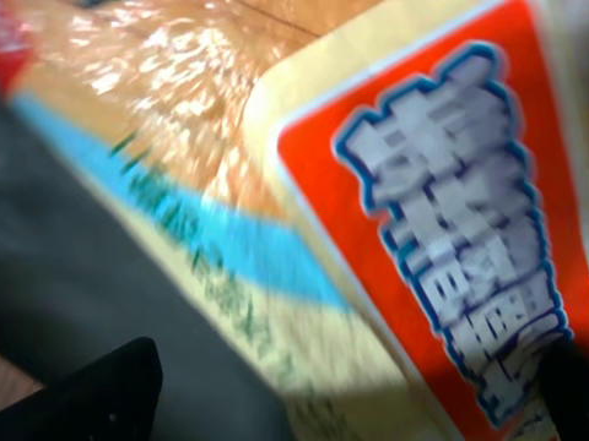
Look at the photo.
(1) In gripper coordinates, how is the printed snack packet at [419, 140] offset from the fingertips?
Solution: Right 1.2 cm / up 5.6 cm / back 0.8 cm
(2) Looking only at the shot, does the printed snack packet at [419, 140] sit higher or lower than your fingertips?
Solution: Higher
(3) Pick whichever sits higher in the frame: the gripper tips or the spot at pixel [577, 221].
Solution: The spot at pixel [577, 221]
